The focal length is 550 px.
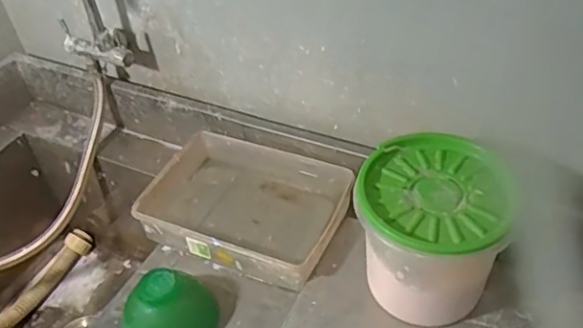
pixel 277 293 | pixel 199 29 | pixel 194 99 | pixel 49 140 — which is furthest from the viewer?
pixel 49 140

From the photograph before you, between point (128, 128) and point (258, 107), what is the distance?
0.879 feet

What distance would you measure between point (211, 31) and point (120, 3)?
16.5cm

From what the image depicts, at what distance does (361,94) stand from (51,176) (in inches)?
25.52

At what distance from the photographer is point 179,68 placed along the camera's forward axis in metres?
0.901

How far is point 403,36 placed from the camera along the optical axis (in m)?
0.694

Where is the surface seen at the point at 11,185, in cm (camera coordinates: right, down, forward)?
(-51.0, 3.9, 101.6)

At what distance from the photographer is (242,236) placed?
785 millimetres

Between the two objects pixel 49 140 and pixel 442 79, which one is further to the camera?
pixel 49 140

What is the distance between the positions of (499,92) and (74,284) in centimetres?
89.6

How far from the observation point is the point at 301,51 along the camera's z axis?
29.98 inches

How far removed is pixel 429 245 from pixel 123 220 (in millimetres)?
784

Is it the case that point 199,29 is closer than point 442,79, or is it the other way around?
point 442,79

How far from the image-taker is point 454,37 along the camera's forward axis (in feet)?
2.249

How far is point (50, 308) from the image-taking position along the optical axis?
1.089m

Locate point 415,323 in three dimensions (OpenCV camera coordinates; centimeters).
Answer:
(14.8, 19.1, 65.7)

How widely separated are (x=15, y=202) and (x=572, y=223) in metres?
0.920

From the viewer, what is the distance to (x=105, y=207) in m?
1.165

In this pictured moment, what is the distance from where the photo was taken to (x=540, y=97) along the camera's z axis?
691 millimetres

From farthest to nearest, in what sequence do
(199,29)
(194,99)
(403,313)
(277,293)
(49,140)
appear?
(49,140) > (194,99) > (199,29) > (277,293) > (403,313)

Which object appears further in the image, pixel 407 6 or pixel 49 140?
pixel 49 140

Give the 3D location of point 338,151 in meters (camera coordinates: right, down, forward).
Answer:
(0.068, -0.019, 0.810)

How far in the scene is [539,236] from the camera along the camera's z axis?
0.699 meters
